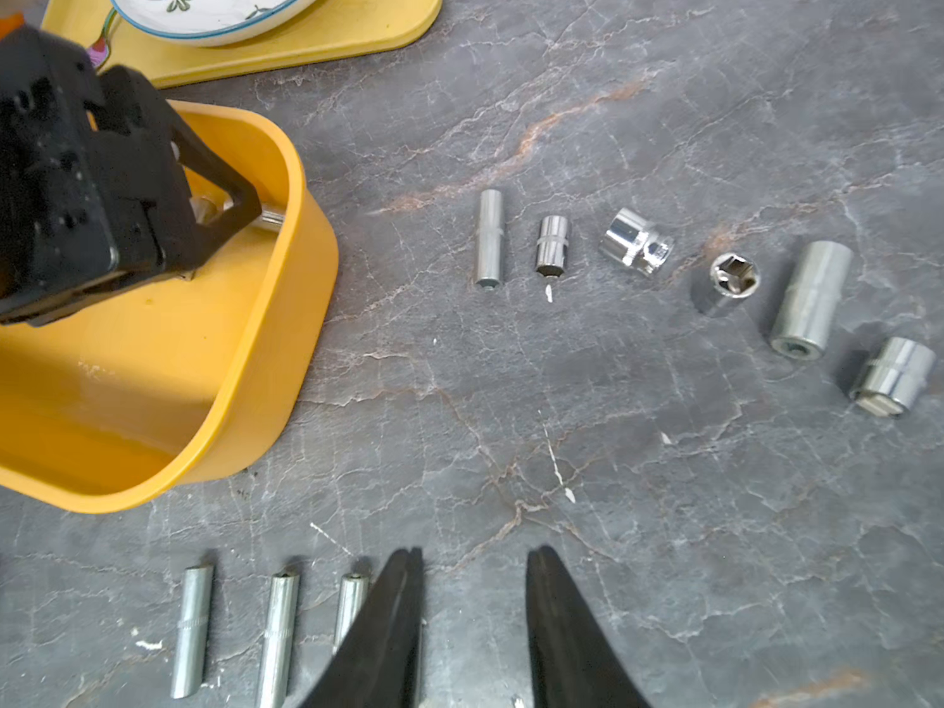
<question>The long steel socket at (195, 582): how do the jaws need to move on all three axes to get there (centimetres)?</question>
<answer>Left 13 centimeters / down 10 centimeters / forward 6 centimeters.</answer>
<question>Project the fingertip-to-deep yellow-orange tub at (128, 400) vector onto the approach axis: how long is it (centimetres)?</question>
<answer>13 centimeters.</answer>
<question>What is the separation between the fingertips and the yellow tray at (381, 4) (centimetres)?</question>
<answer>32 centimeters.</answer>
<question>Which way must you shift to be aligned with the deep yellow-orange tub at (128, 400): left or right?</question>
<answer>Left.</answer>
